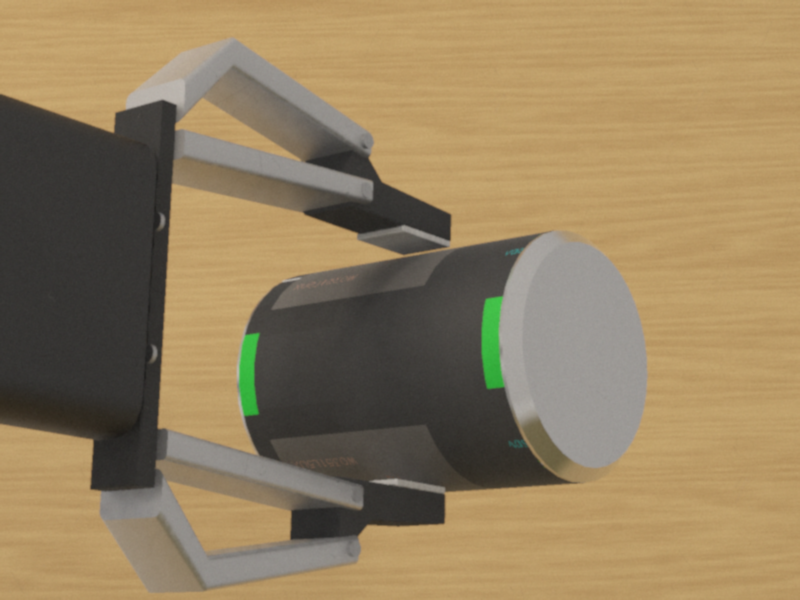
whats closer to the camera the spot at pixel [34, 237] or the can seen at [450, 367]

spot at pixel [34, 237]

Straight-line distance, the spot at pixel [516, 495] to the spot at pixel [34, 237], in millimetres? Digits only.

1184

farther from camera: the spot at pixel [516, 495] or the spot at pixel [283, 159]?

spot at pixel [516, 495]

As seen in the photo, which lies farther from the camera: the spot at pixel [496, 466] or the spot at pixel [47, 298]?

spot at pixel [496, 466]

1000 mm — is the spot at pixel [444, 286] closer than that to the camera?

yes

